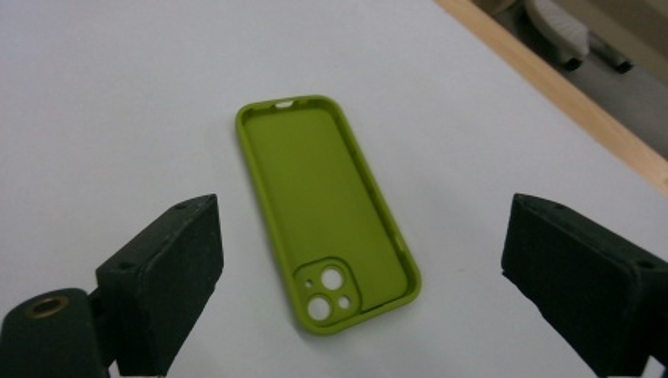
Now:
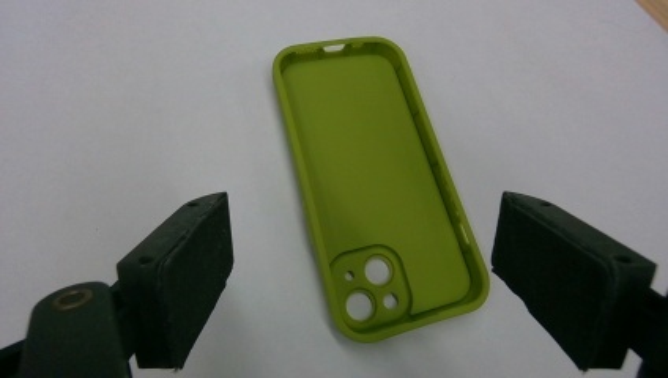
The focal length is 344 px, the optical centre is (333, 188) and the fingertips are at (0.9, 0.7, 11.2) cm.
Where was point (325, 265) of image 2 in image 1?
[289, 275]
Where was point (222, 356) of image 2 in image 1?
[199, 363]
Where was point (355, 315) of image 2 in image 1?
[315, 316]
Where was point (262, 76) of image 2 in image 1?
[226, 128]
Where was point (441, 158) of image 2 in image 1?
[376, 186]
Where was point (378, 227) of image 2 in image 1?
[330, 243]
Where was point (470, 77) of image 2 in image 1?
[394, 124]
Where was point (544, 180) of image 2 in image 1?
[460, 200]
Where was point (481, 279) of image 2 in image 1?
[415, 278]
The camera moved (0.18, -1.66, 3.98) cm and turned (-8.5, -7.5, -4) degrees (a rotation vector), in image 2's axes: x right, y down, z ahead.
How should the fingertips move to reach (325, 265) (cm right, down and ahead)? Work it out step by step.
Match in image 1: (289, 275)
Lens distortion: small
Without the rotation = (289, 275) rotated by (8.5, 7.5, 4) degrees = (331, 220)
Shift in y = 220 - 265 = -45 px
Pixels from centre = 220 - 188 = 32 px
Depth = (focal length * move down - pixels from centre * move ahead) / shift = (344 * (-1.66) - 32 * 3.98) / (-45) = (-571.04 - 127.36) / (-45) = -698.4 / (-45) = 15.5 cm
Right of the camera = (x - centre x) * depth / focal length = (325 - 333) * 15.5 / 344 = -0.4 cm
Down from the camera = (y - centre y) * depth / focal length = (265 - 188) * 15.5 / 344 = 3.5 cm
From the fingertips = (right, down, depth) - fingertips = (-0.4, 3.5, 15.5) - (0.9, 0.7, 11.2) = (-1.3, 2.8, 4.3) cm
If I closed now, would that point be between the fingertips? no
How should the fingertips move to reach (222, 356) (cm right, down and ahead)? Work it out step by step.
Match in image 1: (199, 363)
Lens distortion: small
Without the rotation = (199, 363) rotated by (8.5, 7.5, 4) degrees = (246, 290)
Shift in y = 290 - 356 = -66 px
Pixels from centre = 290 - 188 = 102 px
Depth = (focal length * move down - pixels from centre * move ahead) / shift = (344 * (-1.66) - 102 * 3.98) / (-66) = (-571.04 - 405.96) / (-66) = -977 / (-66) = 14.8 cm
Right of the camera = (x - centre x) * depth / focal length = (222 - 333) * 14.8 / 344 = -4.8 cm
Down from the camera = (y - centre y) * depth / focal length = (356 - 188) * 14.8 / 344 = 7.2 cm
From the fingertips = (right, down, depth) - fingertips = (-4.8, 7.2, 14.8) - (0.9, 0.7, 11.2) = (-5.7, 6.5, 3.6) cm
If I closed now, would that point be between the fingertips? no
